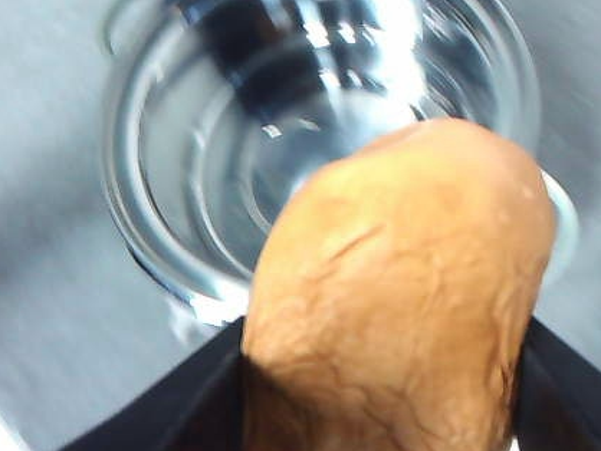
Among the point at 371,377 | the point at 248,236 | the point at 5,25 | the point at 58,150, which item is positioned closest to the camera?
the point at 371,377

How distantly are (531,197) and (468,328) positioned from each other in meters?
0.026

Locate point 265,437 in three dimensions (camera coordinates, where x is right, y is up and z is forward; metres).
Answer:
(-0.005, -0.034, 0.108)

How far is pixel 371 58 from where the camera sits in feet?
1.386

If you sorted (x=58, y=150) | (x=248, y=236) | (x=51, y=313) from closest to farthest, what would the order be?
(x=248, y=236)
(x=51, y=313)
(x=58, y=150)

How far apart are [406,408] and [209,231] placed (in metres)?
0.342

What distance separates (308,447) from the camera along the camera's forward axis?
0.342 ft

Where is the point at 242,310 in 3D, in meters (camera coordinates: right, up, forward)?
(-0.028, -0.042, 0.331)

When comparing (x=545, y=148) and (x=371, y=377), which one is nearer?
(x=371, y=377)

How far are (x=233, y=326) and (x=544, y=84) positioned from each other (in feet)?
1.366

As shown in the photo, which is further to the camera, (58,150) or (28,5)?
(28,5)

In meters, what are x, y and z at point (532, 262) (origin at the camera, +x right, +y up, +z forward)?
(0.038, -0.006, 0.103)

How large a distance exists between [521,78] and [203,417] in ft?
0.948

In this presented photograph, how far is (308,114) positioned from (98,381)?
23.6cm

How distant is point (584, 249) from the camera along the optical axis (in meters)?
0.433

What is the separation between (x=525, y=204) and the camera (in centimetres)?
10.5

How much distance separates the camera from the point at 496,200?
0.336ft

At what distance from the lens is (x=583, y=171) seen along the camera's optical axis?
1.463 feet

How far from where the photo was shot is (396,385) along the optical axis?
10.0cm

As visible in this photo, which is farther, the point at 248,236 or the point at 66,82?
the point at 66,82

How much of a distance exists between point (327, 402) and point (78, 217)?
0.450m

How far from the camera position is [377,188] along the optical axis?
105 millimetres

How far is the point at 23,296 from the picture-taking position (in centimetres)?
50.9
